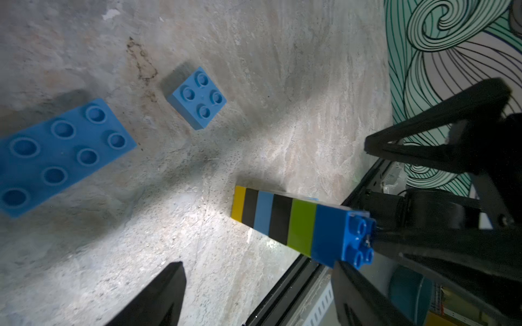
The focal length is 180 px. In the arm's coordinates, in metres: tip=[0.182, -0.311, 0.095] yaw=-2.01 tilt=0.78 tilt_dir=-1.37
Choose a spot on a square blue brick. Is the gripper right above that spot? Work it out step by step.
Square blue brick: pixel (196, 100)
Where the gripper would land: (197, 223)
Offset right in the image ≈ -0.008 m
Offset up in the image ≈ 0.097 m
Image right, in the arm's axes = (cos(yaw), sin(yaw)) = (cos(-2.01), sin(-2.01)) = (-0.425, -0.905)
Image up, in the arm's axes = (-sin(yaw), cos(yaw)) = (0.905, -0.425)
Move = offset right * image right + offset up * image up = -0.008 * (-0.425, -0.905) + 0.097 * (0.905, -0.425) = (0.091, -0.034) m
Target = tip + move = (0.182, -0.311) + (0.091, -0.034) = (0.273, -0.345) m
Length of the move = sqrt(0.091^2 + (-0.034)^2) = 0.097 m
Lined up (within 0.02 m)? 0.097 >= 0.02, so no
